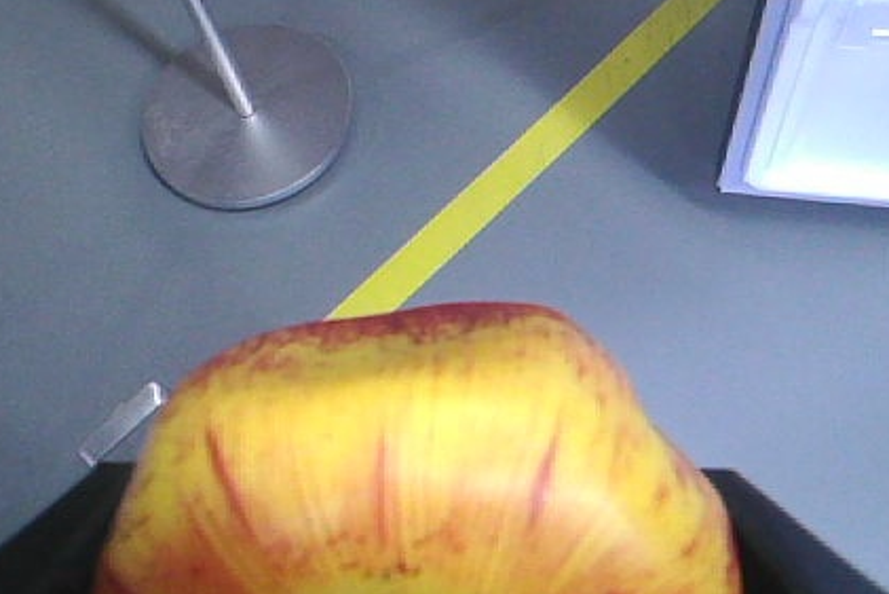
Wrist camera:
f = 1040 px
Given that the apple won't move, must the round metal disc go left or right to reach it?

right

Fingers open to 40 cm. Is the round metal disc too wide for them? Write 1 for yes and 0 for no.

0

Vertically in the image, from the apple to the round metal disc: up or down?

up

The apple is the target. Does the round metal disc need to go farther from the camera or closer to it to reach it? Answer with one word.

closer

